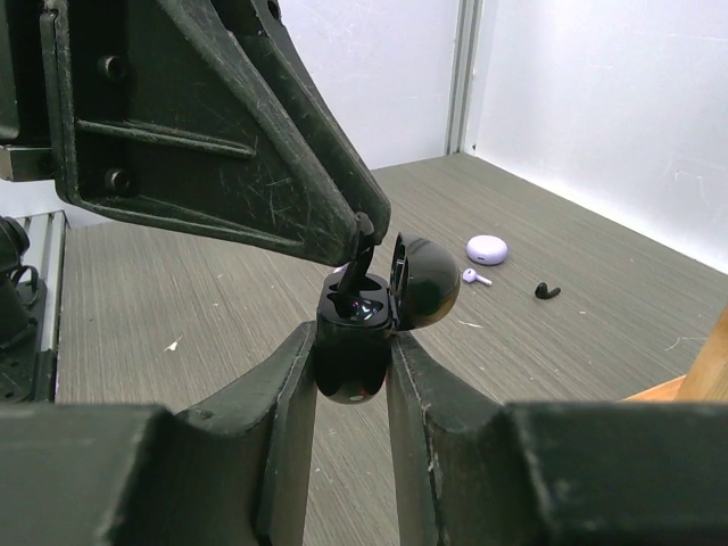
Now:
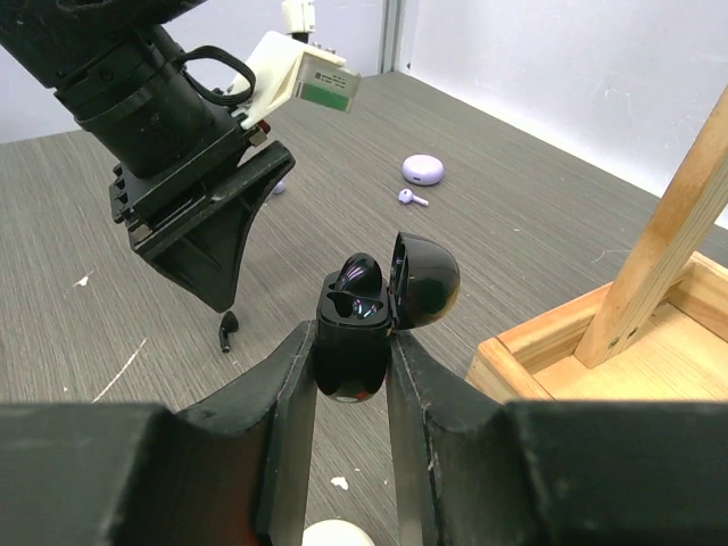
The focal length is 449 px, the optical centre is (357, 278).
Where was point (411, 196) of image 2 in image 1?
[474, 275]
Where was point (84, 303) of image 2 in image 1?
[172, 366]
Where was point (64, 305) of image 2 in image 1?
[155, 367]
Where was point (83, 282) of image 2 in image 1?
[173, 347]
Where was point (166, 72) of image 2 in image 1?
moved
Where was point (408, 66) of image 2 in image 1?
[474, 147]
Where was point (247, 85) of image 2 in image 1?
moved
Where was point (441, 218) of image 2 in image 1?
[505, 299]
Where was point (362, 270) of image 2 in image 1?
moved
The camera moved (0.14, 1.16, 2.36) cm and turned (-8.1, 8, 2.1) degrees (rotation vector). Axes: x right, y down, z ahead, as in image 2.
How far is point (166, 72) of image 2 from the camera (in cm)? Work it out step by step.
Match in image 1: it moved, so can't triangulate
Estimated depth: about 21.6 cm
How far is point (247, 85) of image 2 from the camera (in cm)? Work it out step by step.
Match in image 1: it moved, so can't triangulate
Estimated depth: about 24.9 cm
